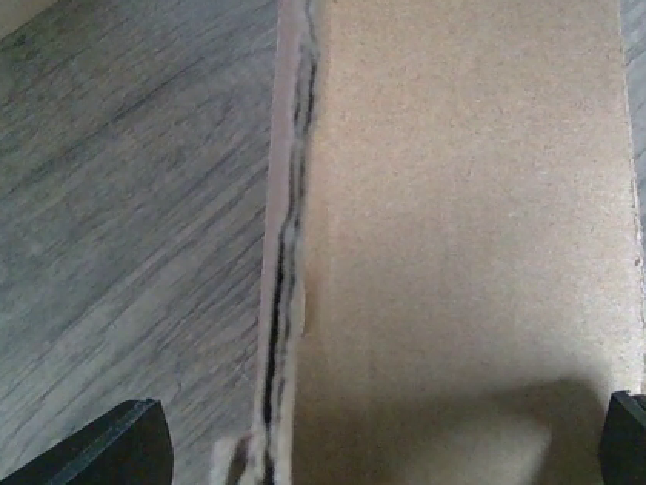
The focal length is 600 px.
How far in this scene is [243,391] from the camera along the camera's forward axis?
0.279 metres

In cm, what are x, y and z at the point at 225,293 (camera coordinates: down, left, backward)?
(2.3, 4.4, -28.4)

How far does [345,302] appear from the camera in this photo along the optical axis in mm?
94

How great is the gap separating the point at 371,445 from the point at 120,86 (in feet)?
0.835

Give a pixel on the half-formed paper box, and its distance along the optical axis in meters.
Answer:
(468, 193), 0.097 meters

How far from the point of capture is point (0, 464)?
0.285 meters

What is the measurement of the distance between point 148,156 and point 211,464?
14.4cm

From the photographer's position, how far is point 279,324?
94mm

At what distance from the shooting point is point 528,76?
0.099 meters

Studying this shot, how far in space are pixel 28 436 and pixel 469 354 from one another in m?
0.255

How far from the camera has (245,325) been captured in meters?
0.282

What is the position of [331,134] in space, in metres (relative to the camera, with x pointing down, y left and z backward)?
(-0.018, -0.002, -0.099)

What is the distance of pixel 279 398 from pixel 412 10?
0.067 meters

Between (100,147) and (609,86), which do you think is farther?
(100,147)

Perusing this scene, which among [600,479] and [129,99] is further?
[129,99]

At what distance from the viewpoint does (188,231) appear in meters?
0.289

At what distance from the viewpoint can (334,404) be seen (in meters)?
0.093
